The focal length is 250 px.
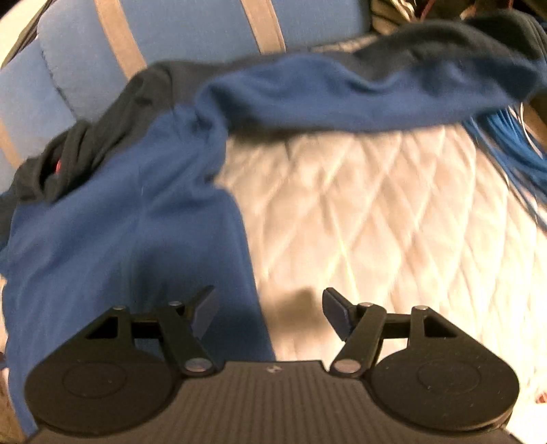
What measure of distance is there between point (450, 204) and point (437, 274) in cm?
6.8

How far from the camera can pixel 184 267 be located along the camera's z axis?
8.30 inches

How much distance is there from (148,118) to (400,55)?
351mm

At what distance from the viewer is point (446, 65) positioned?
197 mm

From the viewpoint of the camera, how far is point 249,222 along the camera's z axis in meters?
0.241

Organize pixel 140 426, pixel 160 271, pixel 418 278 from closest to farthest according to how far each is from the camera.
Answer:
pixel 140 426, pixel 418 278, pixel 160 271

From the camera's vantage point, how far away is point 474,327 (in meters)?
0.145

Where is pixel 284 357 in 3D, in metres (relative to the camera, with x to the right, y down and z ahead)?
(0.008, 0.096, 0.177)

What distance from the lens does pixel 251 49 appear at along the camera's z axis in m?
0.326

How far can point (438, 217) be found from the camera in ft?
0.623

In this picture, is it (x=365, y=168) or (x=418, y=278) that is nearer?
(x=418, y=278)

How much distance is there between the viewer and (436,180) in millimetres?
204

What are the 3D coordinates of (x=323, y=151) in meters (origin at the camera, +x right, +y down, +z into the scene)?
(0.051, -0.081, 0.251)

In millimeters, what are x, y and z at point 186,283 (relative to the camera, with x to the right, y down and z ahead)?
(-74, 45, 205)

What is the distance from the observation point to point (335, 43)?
33.3 cm

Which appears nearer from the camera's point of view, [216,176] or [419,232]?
[419,232]

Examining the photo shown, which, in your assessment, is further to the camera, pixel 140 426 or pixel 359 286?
pixel 359 286

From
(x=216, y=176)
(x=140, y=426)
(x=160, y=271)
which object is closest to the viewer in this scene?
(x=140, y=426)

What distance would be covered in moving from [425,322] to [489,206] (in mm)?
190

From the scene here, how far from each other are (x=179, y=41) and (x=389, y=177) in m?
0.362

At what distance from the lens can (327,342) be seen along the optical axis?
0.574 feet

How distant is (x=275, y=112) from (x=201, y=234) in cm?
13.7

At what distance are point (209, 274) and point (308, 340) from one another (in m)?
0.096
